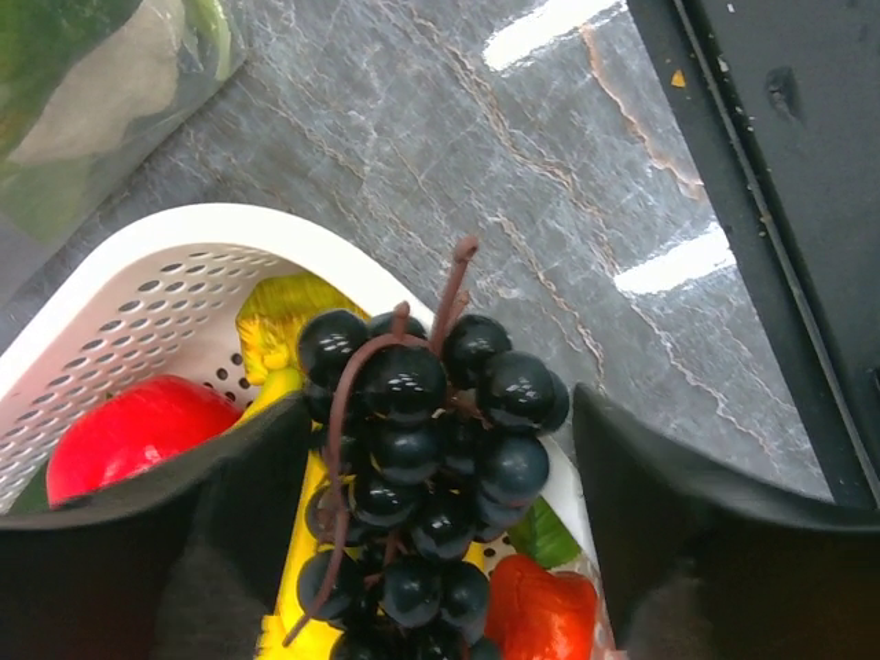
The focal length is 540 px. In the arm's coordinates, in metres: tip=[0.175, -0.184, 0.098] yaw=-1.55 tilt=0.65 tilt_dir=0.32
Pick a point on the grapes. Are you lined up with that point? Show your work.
Grapes: at (413, 468)
Spot straight below the gripper: (441, 399)
Error right in the image ≈ -0.002 m
Error up in the image ≈ -0.008 m
Image right, in the arm's axes = (cos(yaw), sin(yaw)) = (cos(-1.55), sin(-1.55)) = (0.021, -1.000)
Image up, in the arm's axes = (-sin(yaw), cos(yaw)) = (1.000, 0.021)
Move = error right * image right + error up * image up = -0.002 * (0.021, -1.000) + (-0.008) * (1.000, 0.021) = (-0.008, 0.002) m
New position = tip + move = (0.175, -0.184) + (-0.008, 0.002) = (0.167, -0.182) m
Length of the move = sqrt((-0.008)^2 + 0.002^2) = 0.008 m
Lined up (within 0.02 m)? 0.008 < 0.02, so yes
